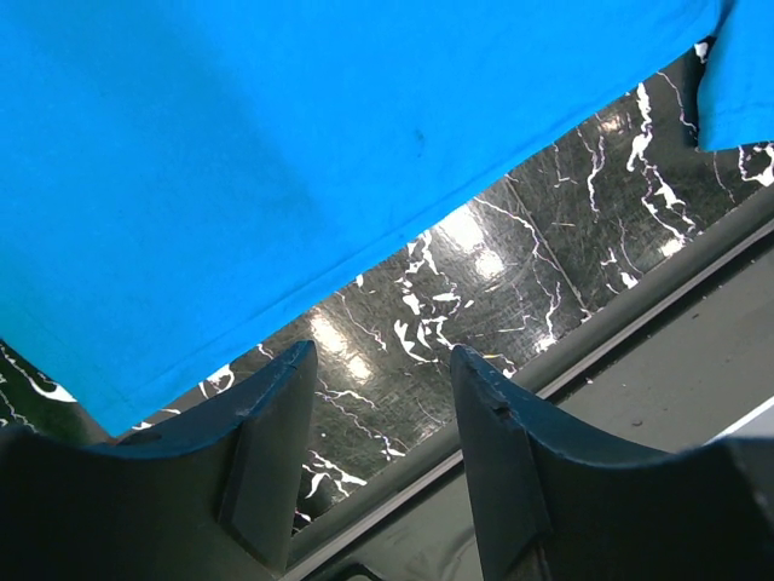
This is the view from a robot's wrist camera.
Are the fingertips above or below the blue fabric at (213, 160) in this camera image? below
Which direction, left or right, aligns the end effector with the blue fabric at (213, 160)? left
